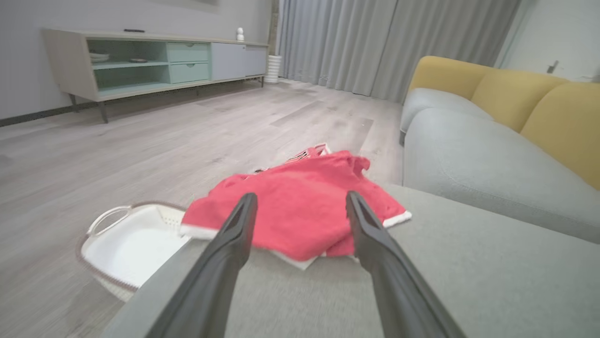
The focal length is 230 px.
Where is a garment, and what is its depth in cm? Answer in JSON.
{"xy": [301, 189], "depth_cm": 29.7}
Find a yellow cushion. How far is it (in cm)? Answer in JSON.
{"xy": [511, 90], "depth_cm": 155.0}
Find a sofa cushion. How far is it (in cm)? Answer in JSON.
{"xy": [474, 163], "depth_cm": 69.1}
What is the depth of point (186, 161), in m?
1.168
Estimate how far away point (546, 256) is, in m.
0.328
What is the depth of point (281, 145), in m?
1.493
